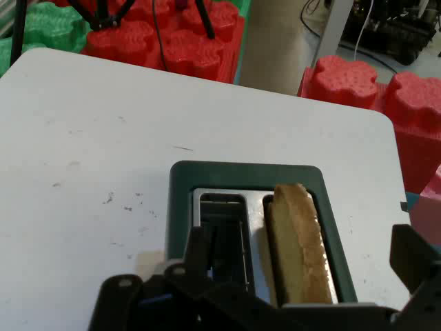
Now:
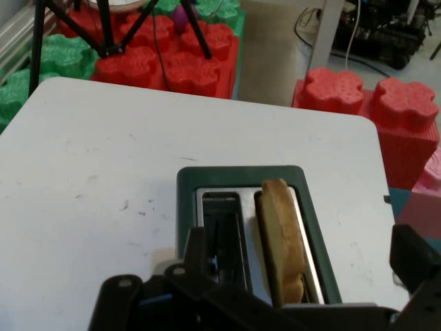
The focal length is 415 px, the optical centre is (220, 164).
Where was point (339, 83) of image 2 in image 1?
[351, 73]
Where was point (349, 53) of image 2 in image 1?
[358, 44]
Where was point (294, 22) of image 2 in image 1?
[301, 9]
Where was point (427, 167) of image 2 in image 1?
[438, 170]
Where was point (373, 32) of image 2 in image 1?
[382, 24]
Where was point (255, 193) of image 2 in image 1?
[264, 198]
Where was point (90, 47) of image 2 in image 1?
[82, 18]
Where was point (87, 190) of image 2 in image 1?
[67, 178]
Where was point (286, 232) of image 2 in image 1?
[309, 256]
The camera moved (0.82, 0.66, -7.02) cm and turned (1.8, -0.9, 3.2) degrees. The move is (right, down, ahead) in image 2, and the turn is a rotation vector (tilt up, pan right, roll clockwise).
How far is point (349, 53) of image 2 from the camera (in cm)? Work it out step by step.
In image 1: (358, 44)
Lens distortion: small
Corrected for the turn = (358, 44) rotated by (-1.8, 0.9, -3.2) degrees = (357, 50)
Disparity in x = 357 − 349 = 8 px, too small to triangulate
Estimated depth ≈ 202.3 cm
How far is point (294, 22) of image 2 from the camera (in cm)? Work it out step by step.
In image 1: (301, 9)
Lens distortion: small
Corrected for the turn = (301, 9) rotated by (-1.8, 0.9, -3.2) degrees = (298, 19)
Disparity in x = 298 − 294 = 4 px, too small to triangulate
Estimated depth ≈ 222.1 cm
